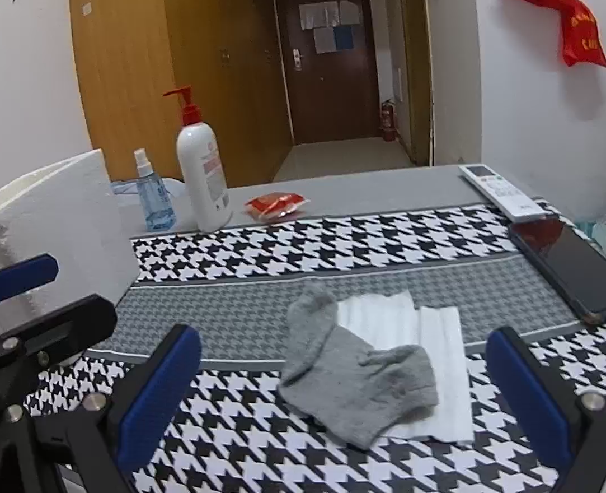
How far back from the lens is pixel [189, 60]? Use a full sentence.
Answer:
From the lens, pixel [189, 60] is about 57 inches away.
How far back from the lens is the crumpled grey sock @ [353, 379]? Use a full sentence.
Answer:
From the lens, the crumpled grey sock @ [353, 379] is about 8 inches away.
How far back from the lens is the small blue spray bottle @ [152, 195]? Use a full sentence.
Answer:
From the lens, the small blue spray bottle @ [152, 195] is about 19 inches away.
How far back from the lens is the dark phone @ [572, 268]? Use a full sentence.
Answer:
From the lens, the dark phone @ [572, 268] is about 10 inches away.
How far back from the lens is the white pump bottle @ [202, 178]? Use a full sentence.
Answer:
From the lens, the white pump bottle @ [202, 178] is about 17 inches away.
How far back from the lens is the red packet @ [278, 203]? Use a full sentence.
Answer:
From the lens, the red packet @ [278, 203] is about 18 inches away.
